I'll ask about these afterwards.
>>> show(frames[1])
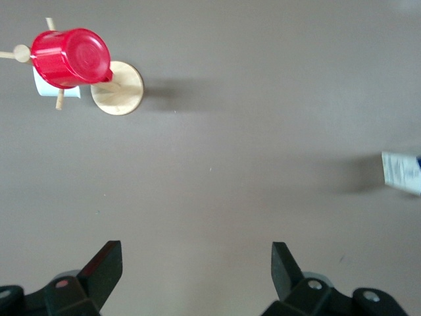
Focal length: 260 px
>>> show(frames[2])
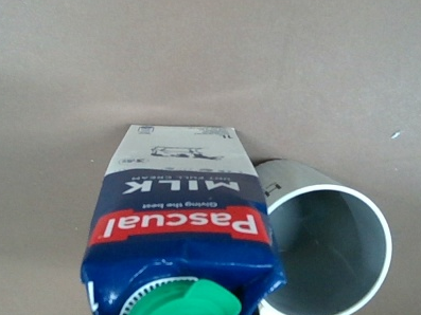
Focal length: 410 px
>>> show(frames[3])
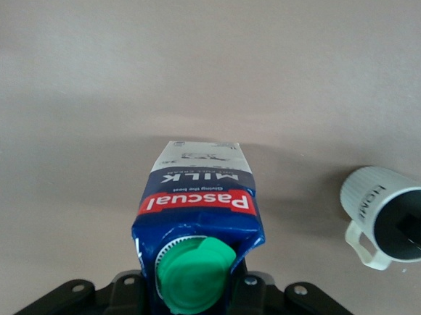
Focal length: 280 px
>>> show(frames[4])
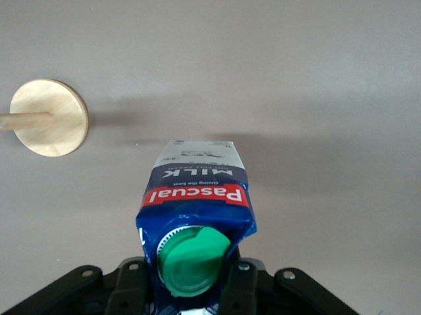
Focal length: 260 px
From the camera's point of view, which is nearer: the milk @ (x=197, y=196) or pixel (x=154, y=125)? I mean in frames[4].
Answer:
The milk @ (x=197, y=196)
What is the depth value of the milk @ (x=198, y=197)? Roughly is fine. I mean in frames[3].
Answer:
134 millimeters
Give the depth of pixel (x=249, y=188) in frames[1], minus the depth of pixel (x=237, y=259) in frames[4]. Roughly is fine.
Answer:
492 millimeters
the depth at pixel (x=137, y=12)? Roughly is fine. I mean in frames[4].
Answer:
379 millimeters
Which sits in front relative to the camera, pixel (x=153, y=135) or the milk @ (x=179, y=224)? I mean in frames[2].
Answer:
The milk @ (x=179, y=224)
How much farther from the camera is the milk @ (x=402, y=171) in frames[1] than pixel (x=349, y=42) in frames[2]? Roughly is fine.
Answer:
225 millimeters
